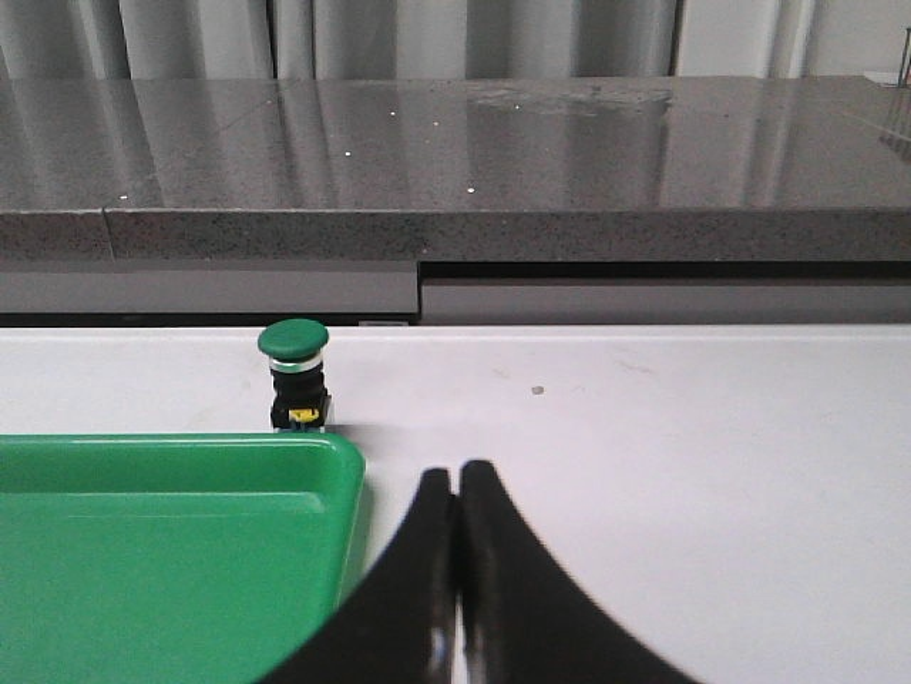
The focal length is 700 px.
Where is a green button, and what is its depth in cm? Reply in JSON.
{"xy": [295, 338], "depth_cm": 38.4}
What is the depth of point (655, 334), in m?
0.54
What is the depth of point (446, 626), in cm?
7.1
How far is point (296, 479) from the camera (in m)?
0.39
